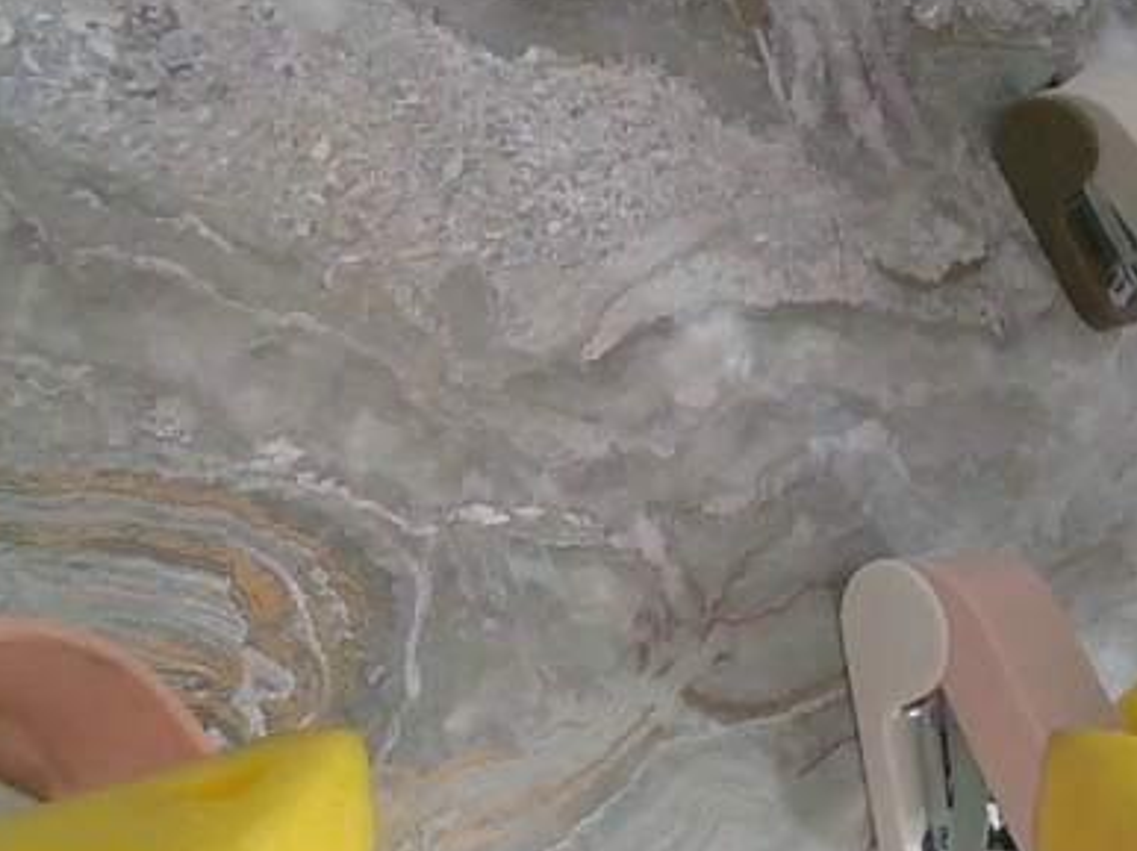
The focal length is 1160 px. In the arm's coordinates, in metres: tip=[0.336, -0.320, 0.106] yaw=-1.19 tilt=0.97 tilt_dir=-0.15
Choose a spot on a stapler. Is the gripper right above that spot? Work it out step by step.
Stapler: pixel (1129, 210)
Spot straight below the gripper: (329, 784)
Gap right in the picture ≈ 0.172 m
Gap up in the picture ≈ 0.127 m
Picture right, in the arm's axes = (cos(yaw), sin(yaw)) = (cos(-1.19), sin(-1.19)) = (0.372, -0.928)
Picture up, in the arm's axes = (-sin(yaw), cos(yaw)) = (0.928, 0.372)
Move = gap right × picture right + gap up × picture up = 0.172 × (0.372, -0.928) + 0.127 × (0.928, 0.372) = (0.182, -0.112) m
Target = tip + move = (0.336, -0.320) + (0.182, -0.112) = (0.518, -0.432) m
Distance to move = √(0.182² + (-0.112)²) = 0.214 m
Lined up (within 0.02 m)? 0.214 ≥ 0.02, so no
